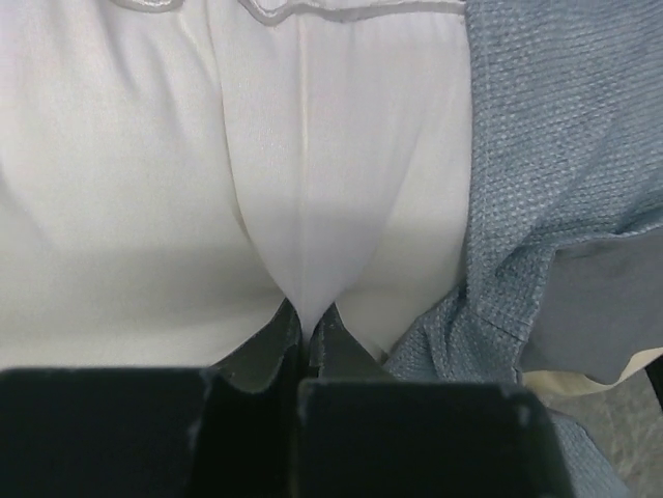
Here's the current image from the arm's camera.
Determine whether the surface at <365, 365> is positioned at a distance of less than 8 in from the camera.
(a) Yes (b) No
a
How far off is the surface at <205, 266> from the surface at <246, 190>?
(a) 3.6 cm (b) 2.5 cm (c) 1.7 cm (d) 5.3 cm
a
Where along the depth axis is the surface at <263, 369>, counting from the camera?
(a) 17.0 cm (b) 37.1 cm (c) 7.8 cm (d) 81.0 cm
c
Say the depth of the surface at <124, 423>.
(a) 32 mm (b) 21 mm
a
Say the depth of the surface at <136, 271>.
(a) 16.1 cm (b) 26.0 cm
a
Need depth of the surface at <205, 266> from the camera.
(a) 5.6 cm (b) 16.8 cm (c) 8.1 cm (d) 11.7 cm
b
